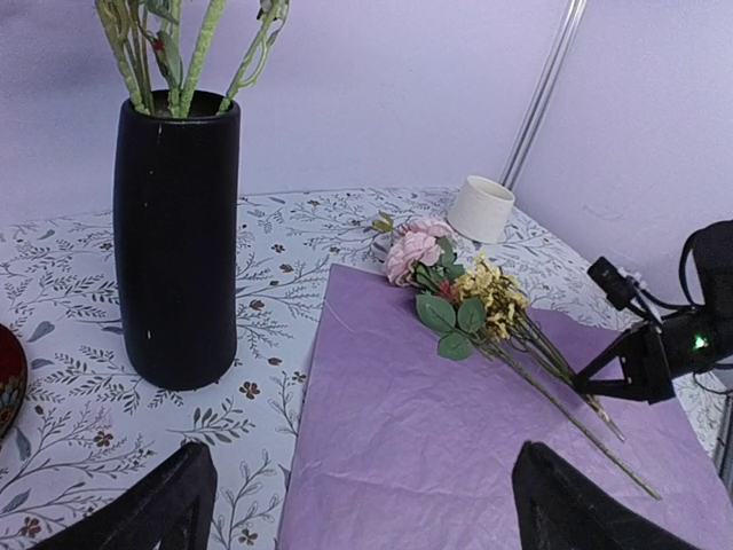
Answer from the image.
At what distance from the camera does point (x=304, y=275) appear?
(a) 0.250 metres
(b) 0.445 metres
b
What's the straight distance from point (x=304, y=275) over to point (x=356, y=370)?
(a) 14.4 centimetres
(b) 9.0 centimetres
a
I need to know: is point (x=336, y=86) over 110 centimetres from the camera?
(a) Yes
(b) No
b
